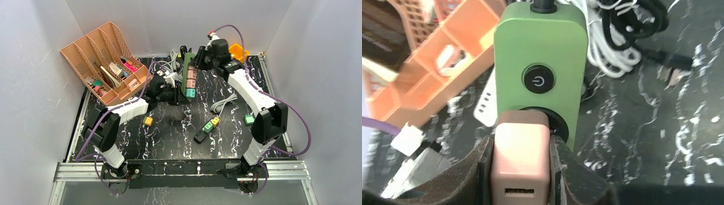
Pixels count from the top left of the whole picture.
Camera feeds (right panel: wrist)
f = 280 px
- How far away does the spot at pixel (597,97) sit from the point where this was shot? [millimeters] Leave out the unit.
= 404
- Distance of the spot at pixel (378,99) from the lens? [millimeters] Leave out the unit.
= 522
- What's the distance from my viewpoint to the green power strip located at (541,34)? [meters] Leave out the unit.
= 0.134
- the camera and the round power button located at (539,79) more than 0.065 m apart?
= Yes.
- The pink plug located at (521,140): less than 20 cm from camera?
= Yes.
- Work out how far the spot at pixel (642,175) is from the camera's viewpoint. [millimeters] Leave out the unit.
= 361
